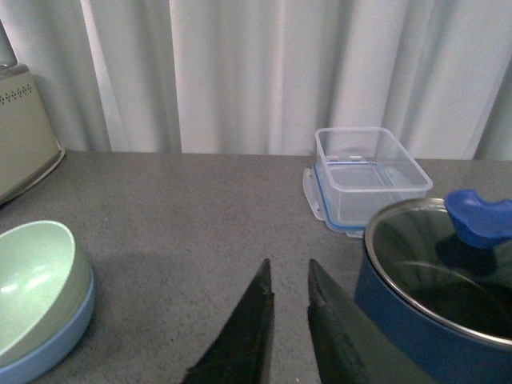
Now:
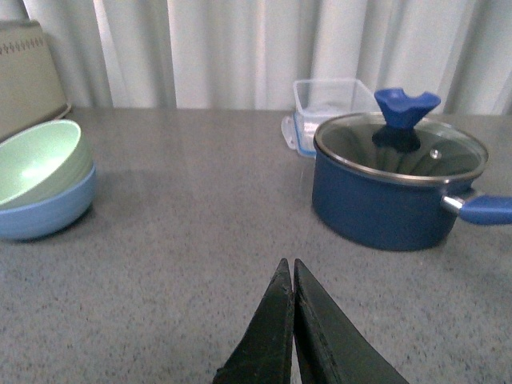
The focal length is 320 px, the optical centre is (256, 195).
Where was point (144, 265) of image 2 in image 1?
out of view
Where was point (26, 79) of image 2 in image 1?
[12, 134]
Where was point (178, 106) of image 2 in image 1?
[184, 151]
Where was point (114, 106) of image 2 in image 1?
[112, 149]
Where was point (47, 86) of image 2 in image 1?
[37, 136]
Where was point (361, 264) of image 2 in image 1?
out of view
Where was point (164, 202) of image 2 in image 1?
[177, 308]
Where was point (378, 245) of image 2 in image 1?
out of view
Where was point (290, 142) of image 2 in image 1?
[317, 210]
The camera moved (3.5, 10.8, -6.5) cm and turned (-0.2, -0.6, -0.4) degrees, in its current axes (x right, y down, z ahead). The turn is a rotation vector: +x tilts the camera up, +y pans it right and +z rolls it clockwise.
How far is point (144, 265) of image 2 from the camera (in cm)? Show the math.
In image 1: out of view, so can't triangulate
Estimated depth ~ 30.2 cm
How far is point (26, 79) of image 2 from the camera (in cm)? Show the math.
In image 1: (12, 134)
Lens distortion: small
Corrected for the turn = (12, 134) rotated by (0.2, 0.6, 0.4) degrees = (18, 132)
Disparity in y = 132 - 79 = 53 px
Pixels from centre = 132 - 195 = -63 px
Depth = (focal length * move down - pixels from centre * move ahead) / disparity = (320 * 10.8 - (-63) * (-6.5)) / 53 = (3456 - 409.5) / 53 = 3046.5 / 53 = 57.5 cm
